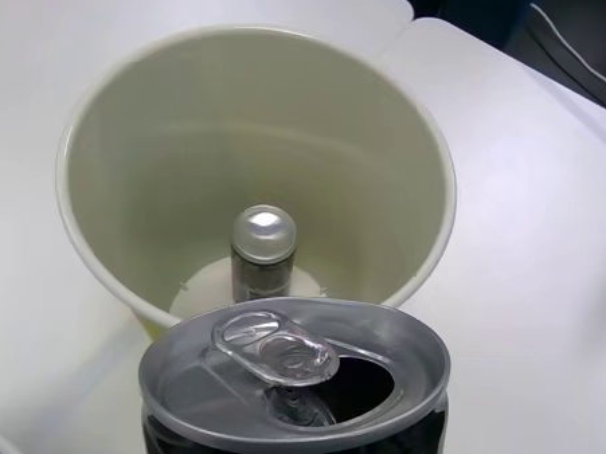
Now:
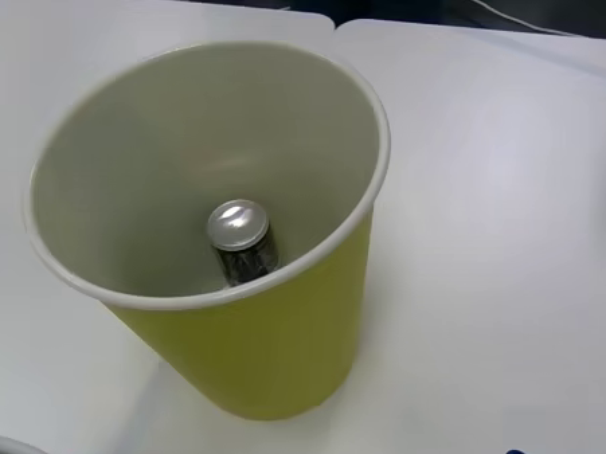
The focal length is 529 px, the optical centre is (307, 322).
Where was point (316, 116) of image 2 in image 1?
[380, 149]
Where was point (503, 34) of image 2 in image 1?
[569, 94]
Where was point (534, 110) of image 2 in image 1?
[570, 186]
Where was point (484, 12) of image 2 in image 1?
[548, 32]
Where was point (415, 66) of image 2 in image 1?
[477, 94]
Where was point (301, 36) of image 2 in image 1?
[377, 14]
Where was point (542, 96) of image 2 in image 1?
[582, 174]
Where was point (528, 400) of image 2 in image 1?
out of view
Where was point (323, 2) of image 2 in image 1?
out of view
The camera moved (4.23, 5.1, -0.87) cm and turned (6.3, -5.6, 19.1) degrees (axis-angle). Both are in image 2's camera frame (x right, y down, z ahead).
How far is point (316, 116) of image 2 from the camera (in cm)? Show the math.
Same point in image 1: (380, 149)
Lens distortion: small
With the camera's turn undone = (380, 149) rotated by (-6.3, 5.6, -19.1) degrees = (379, 186)
Parallax in y = 186 - 116 = 70 px
Pixels from centre = 186 - 322 = -136 px
Depth = (focal length * move down - pixels from centre * move ahead) / parallax = (529 * 5.1 - (-136) * (-0.87)) / 70 = (2697.9 - 118.32) / 70 = 2579.58 / 70 = 36.9 cm
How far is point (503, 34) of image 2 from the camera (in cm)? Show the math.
Same point in image 1: (569, 94)
Lens distortion: small
With the camera's turn undone = (569, 94) rotated by (-6.3, 5.6, -19.1) degrees = (539, 71)
Parallax in y = 71 - 34 = 37 px
Pixels from centre = 71 - 322 = -251 px
Depth = (focal length * move down - pixels from centre * move ahead) / parallax = (529 * 5.1 - (-251) * (-0.87)) / 37 = (2697.9 - 218.37) / 37 = 2479.53 / 37 = 67.0 cm
